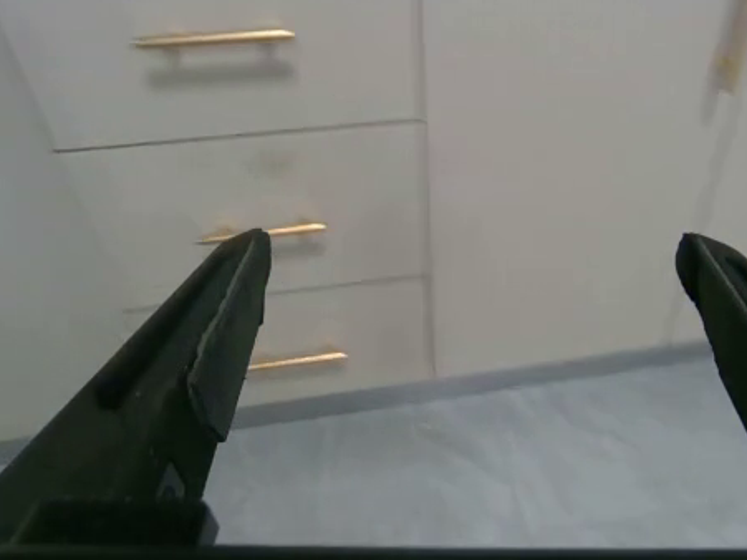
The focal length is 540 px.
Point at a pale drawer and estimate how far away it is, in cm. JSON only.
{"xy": [121, 95], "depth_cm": 55.8}
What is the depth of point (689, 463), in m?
0.889
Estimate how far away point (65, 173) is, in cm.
59.5
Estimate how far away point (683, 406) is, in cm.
97.2
